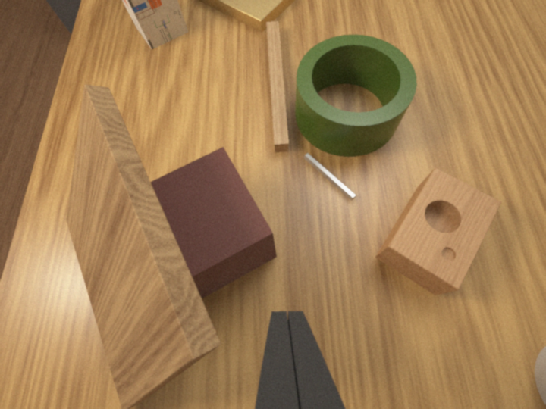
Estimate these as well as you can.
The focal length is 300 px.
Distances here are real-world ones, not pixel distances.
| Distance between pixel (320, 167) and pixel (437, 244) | 11 cm |
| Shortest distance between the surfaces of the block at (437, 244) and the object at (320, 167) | 4 cm |
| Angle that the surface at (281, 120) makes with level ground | 0 degrees |
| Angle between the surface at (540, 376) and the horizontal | 89 degrees |
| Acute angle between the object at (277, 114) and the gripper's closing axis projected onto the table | 88 degrees |
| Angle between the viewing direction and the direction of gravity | 22 degrees |
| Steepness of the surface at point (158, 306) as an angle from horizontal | 52 degrees |
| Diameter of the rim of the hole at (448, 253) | 1 cm |
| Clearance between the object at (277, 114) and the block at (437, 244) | 12 cm |
